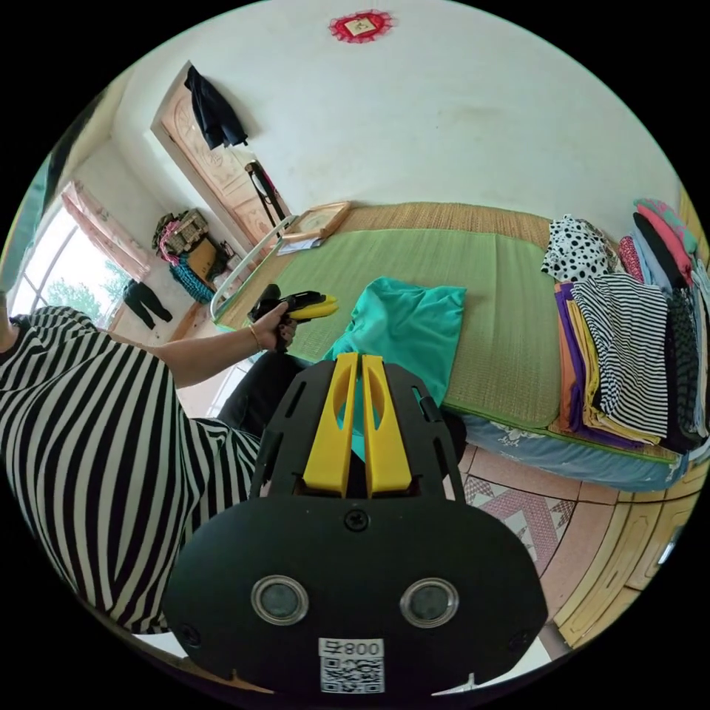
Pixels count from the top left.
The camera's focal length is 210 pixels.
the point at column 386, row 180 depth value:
96 cm
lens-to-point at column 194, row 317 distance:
286 cm
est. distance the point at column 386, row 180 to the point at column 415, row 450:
144 cm
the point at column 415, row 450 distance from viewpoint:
7 cm
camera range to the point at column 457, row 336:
55 cm
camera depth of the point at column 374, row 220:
106 cm
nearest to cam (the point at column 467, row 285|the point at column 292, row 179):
the point at column 467, row 285
